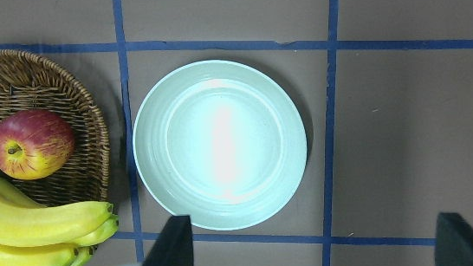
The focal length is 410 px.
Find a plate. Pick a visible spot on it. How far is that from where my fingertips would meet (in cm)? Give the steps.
Where the fingertips would meet: pixel (313, 222), depth ≈ 15.9 cm
Plate: pixel (220, 134), depth ≈ 47.0 cm
Forward = object depth - fingertip depth = 47.0 - 15.9 = 31.1 cm
Right of the fingertips ≈ -8.5 cm
Down from the fingertips ≈ -2.7 cm
Total distance = √(forward² + right² + down²) = √(31.1² + (-8.5)² + (-2.7)²) = 32.4 cm
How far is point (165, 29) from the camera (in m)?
0.454
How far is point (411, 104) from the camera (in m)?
0.458
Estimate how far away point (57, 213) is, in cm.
40.9
